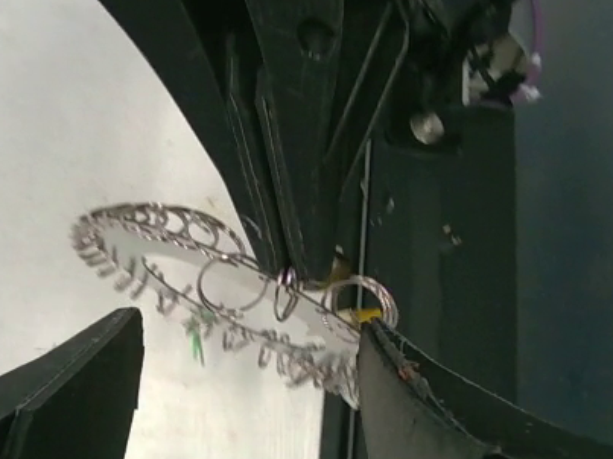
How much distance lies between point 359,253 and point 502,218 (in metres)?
0.136

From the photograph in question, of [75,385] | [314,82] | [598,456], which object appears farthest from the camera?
[314,82]

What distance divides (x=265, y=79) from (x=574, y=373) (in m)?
0.471

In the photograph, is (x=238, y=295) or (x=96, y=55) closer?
(x=238, y=295)

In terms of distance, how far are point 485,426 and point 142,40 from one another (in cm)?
10.9

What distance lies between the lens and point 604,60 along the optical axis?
0.617 m

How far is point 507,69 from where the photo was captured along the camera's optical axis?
0.587 m

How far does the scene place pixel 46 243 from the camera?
0.454 meters

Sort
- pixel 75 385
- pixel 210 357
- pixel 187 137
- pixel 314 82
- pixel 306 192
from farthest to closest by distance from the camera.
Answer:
pixel 187 137, pixel 210 357, pixel 306 192, pixel 314 82, pixel 75 385

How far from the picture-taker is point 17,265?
1.461 feet

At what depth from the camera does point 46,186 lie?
46.7 cm

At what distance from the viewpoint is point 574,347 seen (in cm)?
52.2

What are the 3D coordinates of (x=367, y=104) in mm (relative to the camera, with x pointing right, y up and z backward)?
(18, 37, -180)

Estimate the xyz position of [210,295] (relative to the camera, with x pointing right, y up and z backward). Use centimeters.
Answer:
(-7.6, -5.3, -47.1)

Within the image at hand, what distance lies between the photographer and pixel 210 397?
448 millimetres

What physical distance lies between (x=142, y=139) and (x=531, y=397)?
0.389 m

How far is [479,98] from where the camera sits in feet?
1.887

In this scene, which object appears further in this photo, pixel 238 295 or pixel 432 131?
pixel 432 131

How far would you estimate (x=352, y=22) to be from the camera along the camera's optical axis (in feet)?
0.513

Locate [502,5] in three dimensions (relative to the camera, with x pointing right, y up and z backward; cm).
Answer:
(14.2, 16.3, -45.1)

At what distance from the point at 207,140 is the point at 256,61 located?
25 millimetres

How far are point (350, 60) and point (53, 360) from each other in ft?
0.345

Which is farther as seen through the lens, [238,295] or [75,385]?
[238,295]
